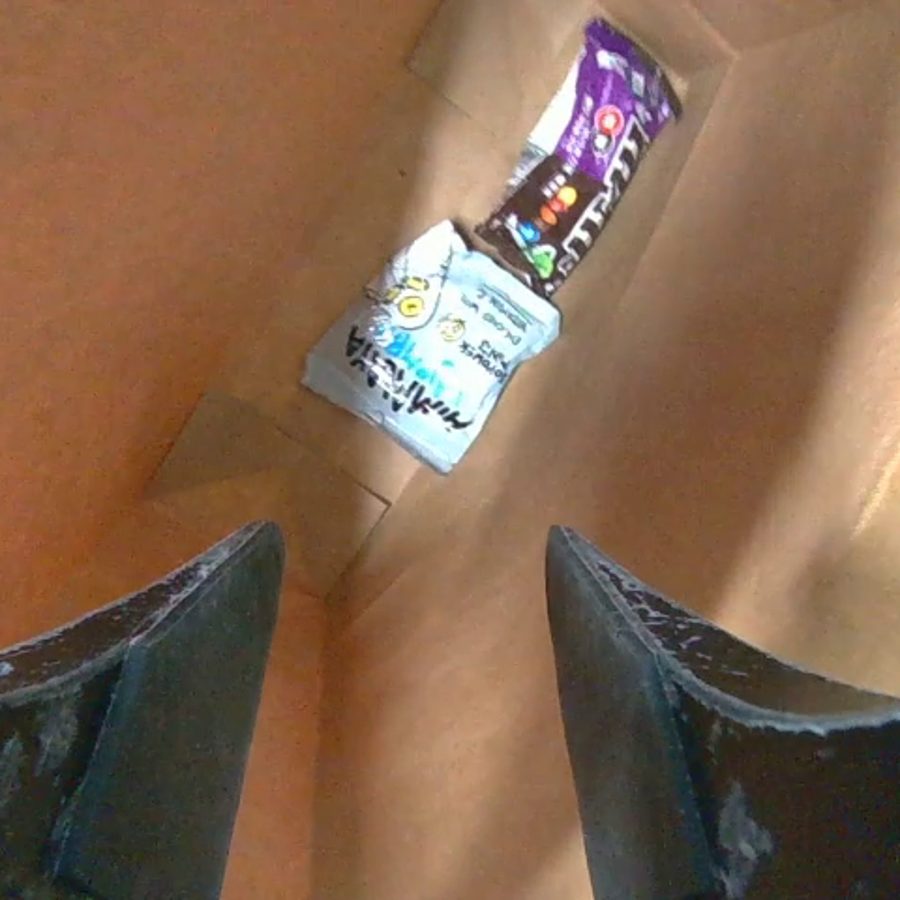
Measured across, the silver-blue packet comes to 2.8 inches.
The estimated depth of the silver-blue packet from the camera is 12.6 inches.
